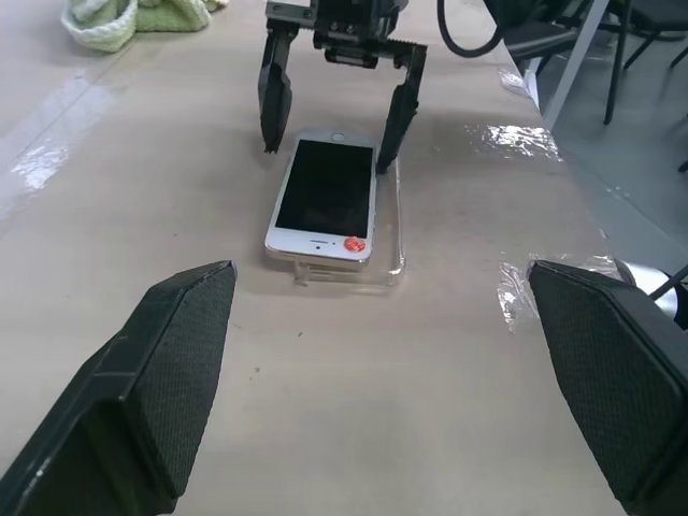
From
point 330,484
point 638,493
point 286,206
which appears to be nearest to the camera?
point 638,493

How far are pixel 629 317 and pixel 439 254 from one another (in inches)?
6.58

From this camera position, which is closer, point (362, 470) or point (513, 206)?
point (362, 470)

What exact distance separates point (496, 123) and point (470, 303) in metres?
0.186

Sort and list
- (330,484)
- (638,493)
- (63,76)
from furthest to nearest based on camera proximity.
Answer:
(63,76) → (330,484) → (638,493)

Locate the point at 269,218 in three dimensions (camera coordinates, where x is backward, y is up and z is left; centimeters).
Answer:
(-24.8, 2.3, 4.3)

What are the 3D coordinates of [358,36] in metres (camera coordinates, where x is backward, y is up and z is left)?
(-0.233, 0.123, -0.008)

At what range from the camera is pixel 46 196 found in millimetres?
251

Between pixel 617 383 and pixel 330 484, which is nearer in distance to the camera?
pixel 617 383

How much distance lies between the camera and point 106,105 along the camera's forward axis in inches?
12.72

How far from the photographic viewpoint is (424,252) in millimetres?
235

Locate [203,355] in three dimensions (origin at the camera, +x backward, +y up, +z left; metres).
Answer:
(-0.080, -0.018, 0.026)

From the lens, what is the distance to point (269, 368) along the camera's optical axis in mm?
183

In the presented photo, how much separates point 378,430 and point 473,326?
7.0cm

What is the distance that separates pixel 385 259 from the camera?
0.230 m

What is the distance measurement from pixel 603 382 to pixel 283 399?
0.128m

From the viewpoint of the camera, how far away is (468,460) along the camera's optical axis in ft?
0.522

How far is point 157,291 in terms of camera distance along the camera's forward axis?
76mm

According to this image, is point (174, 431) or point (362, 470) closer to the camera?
point (174, 431)

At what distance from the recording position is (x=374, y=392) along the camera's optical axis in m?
0.177

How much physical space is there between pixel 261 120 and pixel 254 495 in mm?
211

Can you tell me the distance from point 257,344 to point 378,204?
0.382 ft

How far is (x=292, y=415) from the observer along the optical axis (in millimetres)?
169
